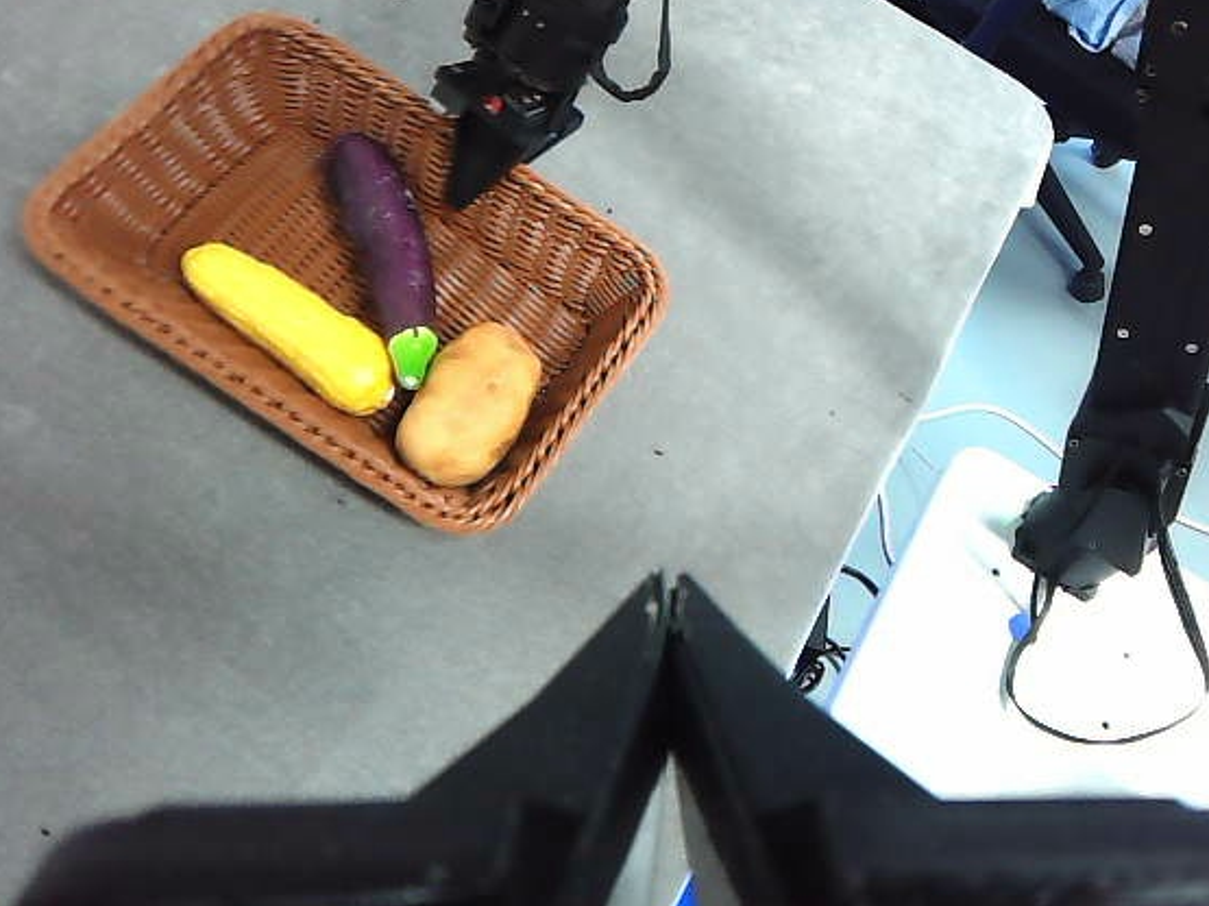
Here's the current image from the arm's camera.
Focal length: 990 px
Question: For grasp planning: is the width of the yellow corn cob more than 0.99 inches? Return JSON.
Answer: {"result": true}

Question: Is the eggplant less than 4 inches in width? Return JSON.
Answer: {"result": true}

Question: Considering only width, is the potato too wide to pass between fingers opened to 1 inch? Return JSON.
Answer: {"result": true}

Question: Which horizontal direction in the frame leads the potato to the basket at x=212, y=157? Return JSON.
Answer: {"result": "left"}

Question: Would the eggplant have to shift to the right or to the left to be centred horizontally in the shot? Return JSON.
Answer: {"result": "right"}

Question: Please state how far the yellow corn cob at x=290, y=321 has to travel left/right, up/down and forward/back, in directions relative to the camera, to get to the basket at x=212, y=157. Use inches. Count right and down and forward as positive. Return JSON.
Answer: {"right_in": -2.9, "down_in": -4.1, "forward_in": 2.8}

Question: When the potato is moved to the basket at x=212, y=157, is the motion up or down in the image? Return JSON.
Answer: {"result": "up"}

